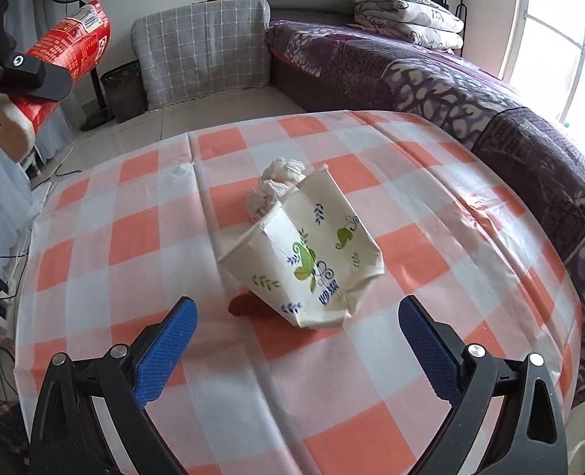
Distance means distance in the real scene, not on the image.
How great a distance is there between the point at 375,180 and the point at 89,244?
31.0 centimetres

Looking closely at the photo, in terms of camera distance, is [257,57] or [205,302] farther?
[257,57]

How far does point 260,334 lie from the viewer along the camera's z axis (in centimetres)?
15.6

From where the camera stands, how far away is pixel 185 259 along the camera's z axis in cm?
18.8

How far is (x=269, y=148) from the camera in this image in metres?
0.283

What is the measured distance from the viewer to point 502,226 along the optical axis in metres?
0.211

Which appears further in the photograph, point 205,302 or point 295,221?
point 205,302

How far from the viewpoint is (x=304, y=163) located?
0.268 metres

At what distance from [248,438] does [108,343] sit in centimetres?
12.2

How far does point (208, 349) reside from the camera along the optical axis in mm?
147

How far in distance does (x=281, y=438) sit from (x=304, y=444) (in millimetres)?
14

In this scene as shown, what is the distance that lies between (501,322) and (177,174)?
0.360m

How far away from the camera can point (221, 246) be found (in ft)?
0.647

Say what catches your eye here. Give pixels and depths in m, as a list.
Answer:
- small red-brown scrap (247,308): 0.166 m
- table (138,230): 0.204 m
- crushed white paper cup (312,250): 0.149 m

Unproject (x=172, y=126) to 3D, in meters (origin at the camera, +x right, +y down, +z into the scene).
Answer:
(-0.510, -0.463, 0.886)

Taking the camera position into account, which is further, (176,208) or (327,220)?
(176,208)

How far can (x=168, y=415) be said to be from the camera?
0.115 metres

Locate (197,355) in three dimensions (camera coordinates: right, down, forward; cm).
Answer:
(-6.4, 7.8, 14.4)
